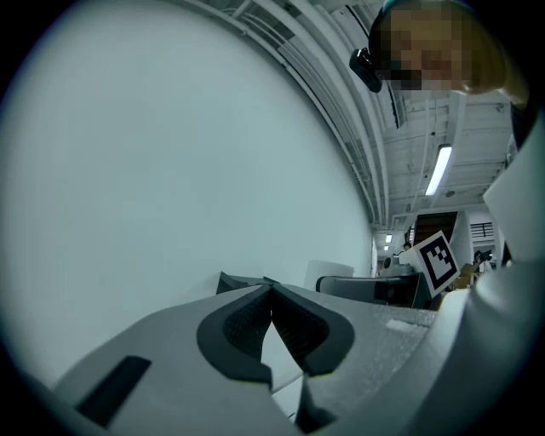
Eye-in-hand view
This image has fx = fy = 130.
Work out how far the spot at pixel (350,157) is from the camera's viewpoint.
=> 54.8 in
Need depth of the spot at pixel (332,156) from the camera.
=> 47.5 in
Estimate depth: the spot at pixel (219,133).
=> 14.8 in
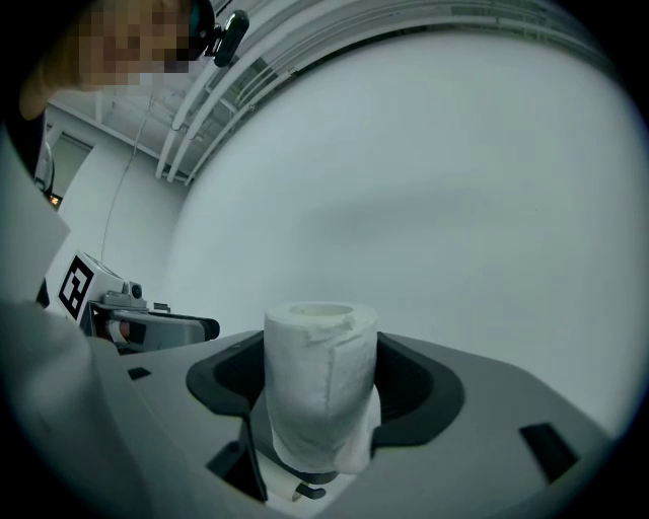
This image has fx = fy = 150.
Work out how far the spot at pixel (289,262) is from the camera's viewpoint.
=> 9.7 in
Need depth of the spot at pixel (276,200) from the camera.
=> 12.4 in
Estimate depth: the spot at pixel (202,239).
=> 21.3 in
